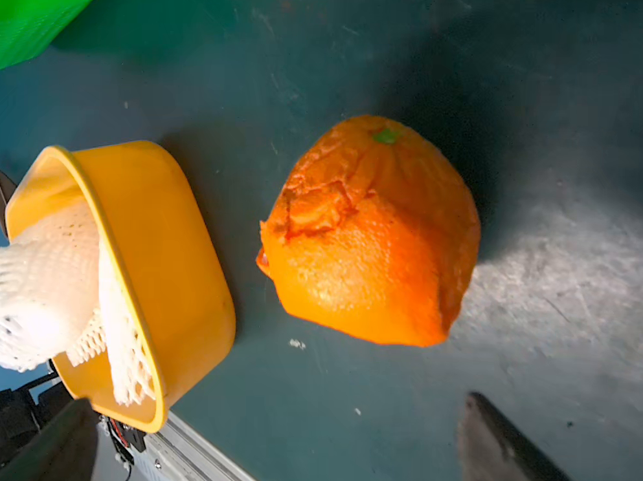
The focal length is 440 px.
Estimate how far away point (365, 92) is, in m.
0.168
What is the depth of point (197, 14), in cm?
22.8
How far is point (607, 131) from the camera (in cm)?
11.8
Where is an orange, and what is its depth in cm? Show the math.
Pixel: (372, 232)
Edges: (339, 330), (408, 127)
Apparent span = √((408 - 339)² + (330 - 127)²) = 214 px
Real span ≈ 5.8 cm
Distance from the camera = focal length · real span / apparent span = 440 · 5.8 / 214 = 11.9 cm
